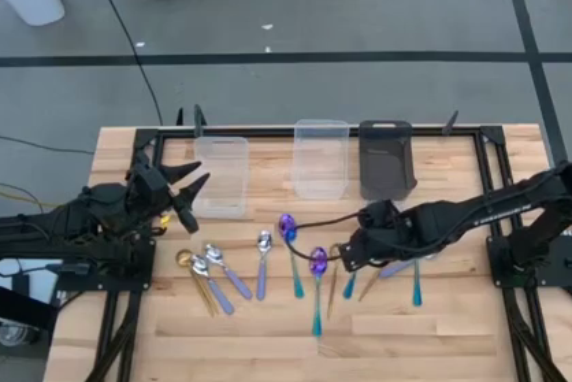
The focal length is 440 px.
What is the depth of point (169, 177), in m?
0.840
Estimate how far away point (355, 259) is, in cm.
82.9
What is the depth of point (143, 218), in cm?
79.2
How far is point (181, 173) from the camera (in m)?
0.853
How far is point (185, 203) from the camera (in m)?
0.808
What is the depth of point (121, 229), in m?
0.774
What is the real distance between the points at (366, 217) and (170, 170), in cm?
38.0
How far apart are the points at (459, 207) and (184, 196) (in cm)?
48.7
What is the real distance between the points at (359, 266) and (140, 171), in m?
0.431
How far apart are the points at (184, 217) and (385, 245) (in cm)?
36.2
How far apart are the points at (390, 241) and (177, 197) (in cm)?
39.7
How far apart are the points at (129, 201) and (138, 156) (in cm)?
9.0
